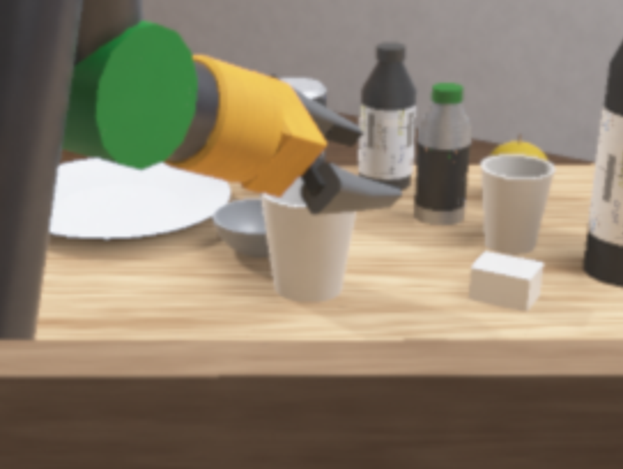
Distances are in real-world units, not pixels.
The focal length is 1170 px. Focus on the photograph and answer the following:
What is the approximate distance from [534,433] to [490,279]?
68.6 centimetres

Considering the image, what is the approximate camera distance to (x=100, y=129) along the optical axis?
626 mm

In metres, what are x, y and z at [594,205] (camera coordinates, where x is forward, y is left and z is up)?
(1.043, -0.245, 0.024)

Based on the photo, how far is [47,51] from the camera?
1.802ft

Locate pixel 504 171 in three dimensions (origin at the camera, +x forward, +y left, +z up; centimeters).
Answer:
(112.7, -18.1, 5.9)

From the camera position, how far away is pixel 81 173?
4.134 feet

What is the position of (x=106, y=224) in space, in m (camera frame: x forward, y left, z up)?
(1.152, 0.202, 0.010)

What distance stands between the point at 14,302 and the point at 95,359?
0.268 meters

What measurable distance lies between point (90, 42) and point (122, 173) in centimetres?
65.2

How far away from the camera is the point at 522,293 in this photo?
990 millimetres

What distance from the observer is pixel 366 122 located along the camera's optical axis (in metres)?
1.234

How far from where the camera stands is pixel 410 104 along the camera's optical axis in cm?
122.5

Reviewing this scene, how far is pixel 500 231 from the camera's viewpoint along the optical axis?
1097mm

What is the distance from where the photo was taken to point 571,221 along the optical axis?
1.181 meters

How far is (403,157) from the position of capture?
4.077ft
